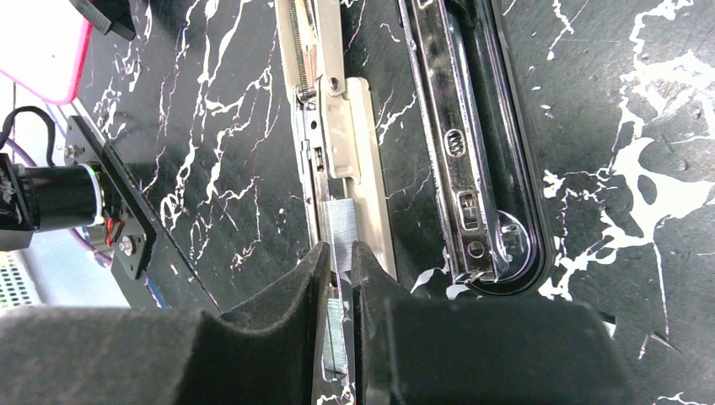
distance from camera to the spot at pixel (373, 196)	17.1 cm.
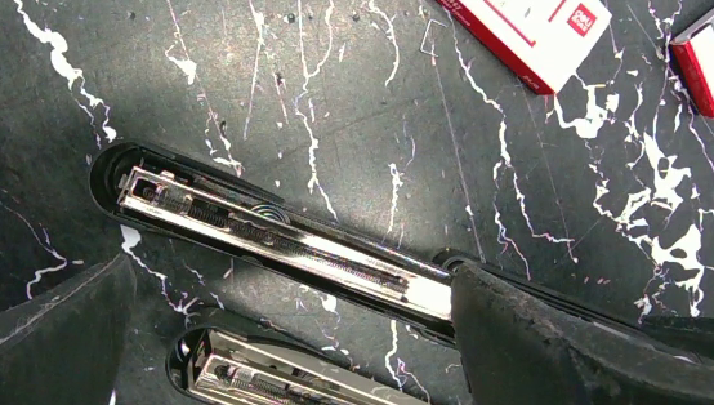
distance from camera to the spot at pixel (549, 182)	24.7 cm.
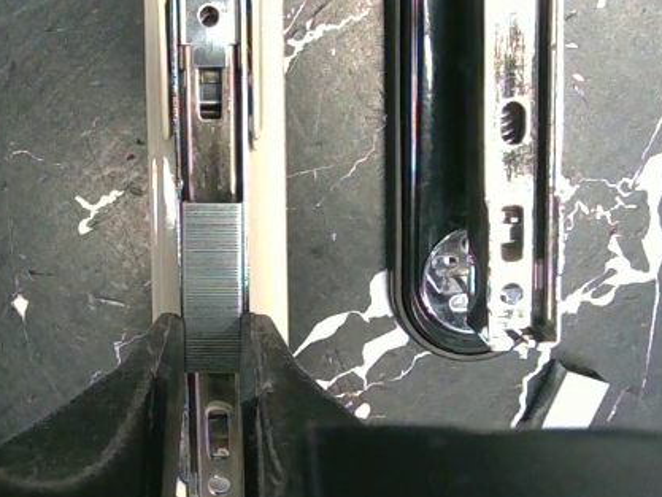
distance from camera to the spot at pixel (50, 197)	17.1 cm.
